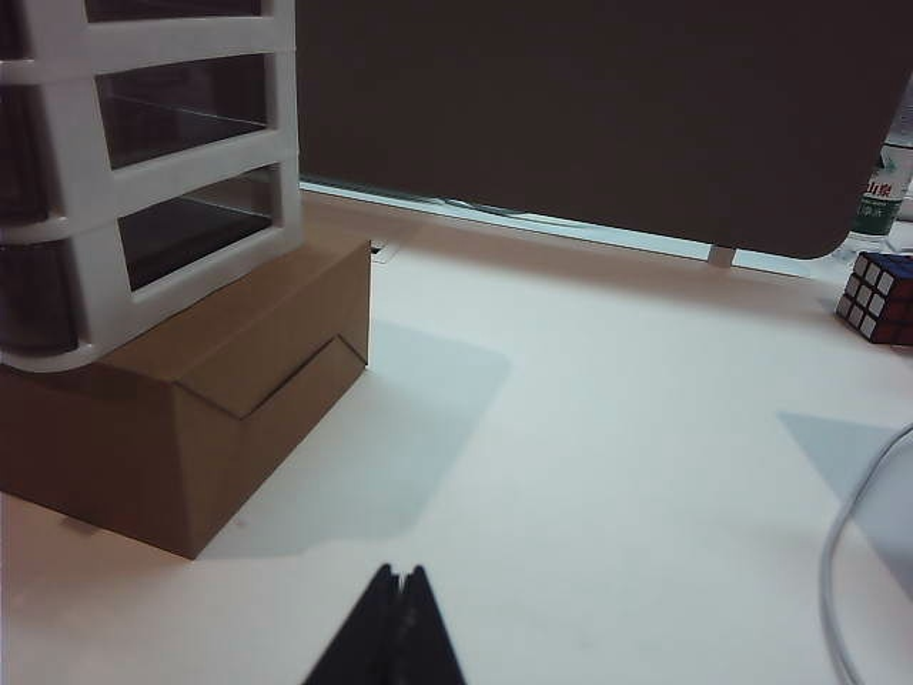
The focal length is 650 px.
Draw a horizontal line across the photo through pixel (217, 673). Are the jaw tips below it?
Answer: No.
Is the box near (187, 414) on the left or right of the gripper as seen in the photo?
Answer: Left.
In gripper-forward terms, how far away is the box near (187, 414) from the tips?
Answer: 0.133 m.
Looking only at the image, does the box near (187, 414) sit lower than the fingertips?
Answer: No.
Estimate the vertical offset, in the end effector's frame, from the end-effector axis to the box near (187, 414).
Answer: Down 0.072 m.
